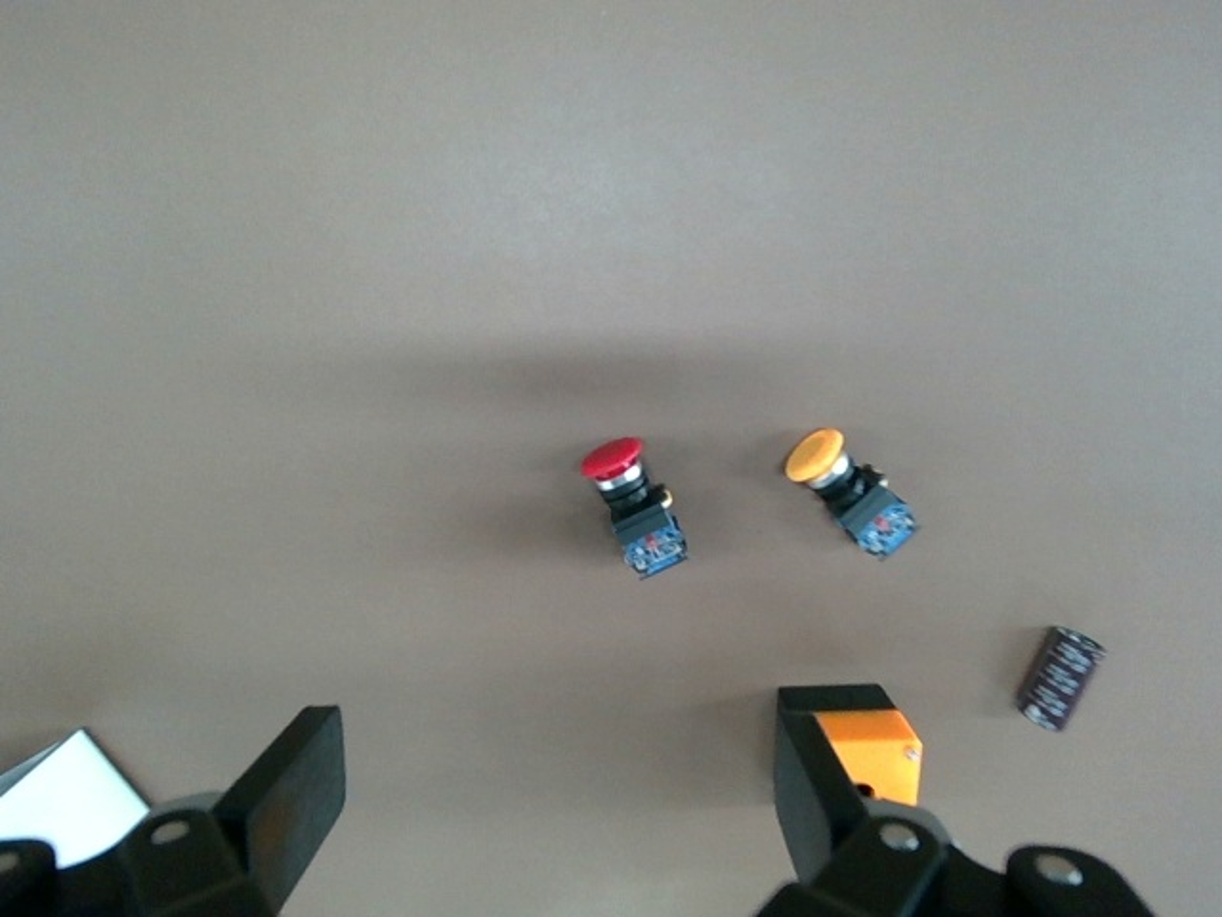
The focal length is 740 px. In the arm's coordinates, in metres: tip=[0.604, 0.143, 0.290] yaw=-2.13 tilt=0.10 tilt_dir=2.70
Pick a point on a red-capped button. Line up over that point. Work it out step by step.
Red-capped button: at (613, 457)
Spot straight below the gripper: (586, 462)
Gap right in the picture ≈ 0.015 m
Gap up in the picture ≈ 0.004 m
Picture right, in the arm's axes = (cos(yaw), sin(yaw)) = (cos(-2.13), sin(-2.13)) = (-0.531, -0.848)
Picture up, in the arm's axes = (-sin(yaw), cos(yaw)) = (0.848, -0.531)
Move = gap right * picture right + gap up * picture up = 0.015 * (-0.531, -0.848) + 0.004 * (0.848, -0.531) = (-0.005, -0.015) m
New position = tip + move = (0.604, 0.143) + (-0.005, -0.015) = (0.599, 0.128) m
Length of the move = sqrt((-0.005)^2 + (-0.015)^2) = 0.016 m
Lined up to begin with (within 0.02 m)? 0.016 < 0.02, so yes
